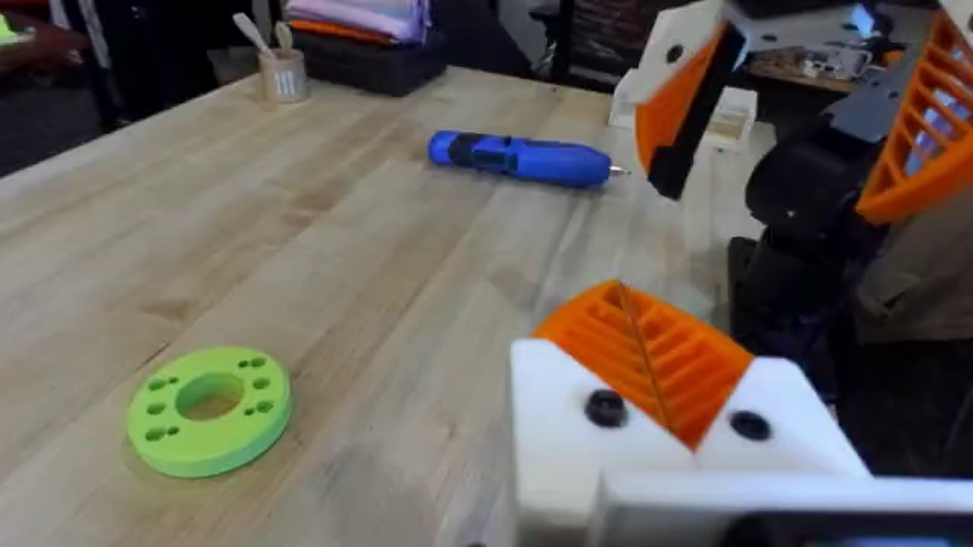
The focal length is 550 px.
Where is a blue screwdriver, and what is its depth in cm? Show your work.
Location: (566, 164)
Edges: (430, 145), (627, 173)
Apparent span = √((627 − 430)² + (173 − 145)²) = 199 px
Physical span ≈ 23.2 cm
Distance from the camera = focal length × physical span / apparent span = 550 × 23.2 / 199 = 64.1 cm
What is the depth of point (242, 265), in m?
0.463
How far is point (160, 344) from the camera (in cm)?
38.5
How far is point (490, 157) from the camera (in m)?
0.612
